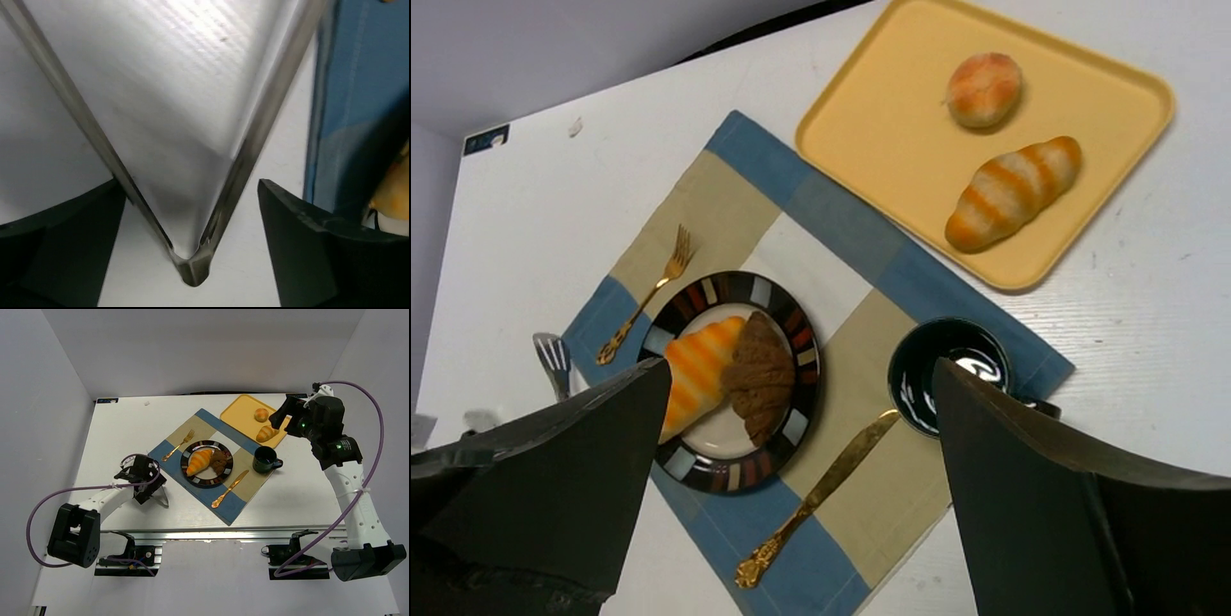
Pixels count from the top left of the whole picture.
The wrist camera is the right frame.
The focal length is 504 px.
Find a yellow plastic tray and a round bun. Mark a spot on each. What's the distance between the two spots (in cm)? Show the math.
Yellow plastic tray: at (885, 127), depth: about 51.6 cm
Round bun: at (983, 90), depth: about 44.6 cm
Gap in the image plane: about 7.9 cm
Depth gap = 51.6 - 44.6 = 7.0 cm
Straight-line distance = sqrt(gap in the image plane^2 + depth gap^2) = sqrt(7.9^2 + 7.0^2) = 10.6 cm
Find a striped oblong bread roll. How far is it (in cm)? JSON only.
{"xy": [1015, 193], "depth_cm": 41.6}
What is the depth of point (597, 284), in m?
0.640
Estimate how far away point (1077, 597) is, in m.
0.073
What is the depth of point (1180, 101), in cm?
41.2
